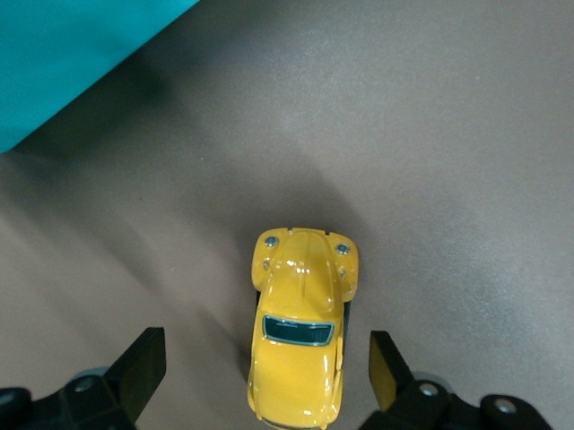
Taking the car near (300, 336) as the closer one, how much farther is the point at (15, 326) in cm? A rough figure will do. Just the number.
5
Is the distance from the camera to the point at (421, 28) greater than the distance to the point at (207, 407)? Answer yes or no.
No.
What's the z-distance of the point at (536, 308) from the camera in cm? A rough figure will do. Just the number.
16
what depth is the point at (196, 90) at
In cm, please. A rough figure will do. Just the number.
16
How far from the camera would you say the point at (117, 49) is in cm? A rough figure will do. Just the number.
14
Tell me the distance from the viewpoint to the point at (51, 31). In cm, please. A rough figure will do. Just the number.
11
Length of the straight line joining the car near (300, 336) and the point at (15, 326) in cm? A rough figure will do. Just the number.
17
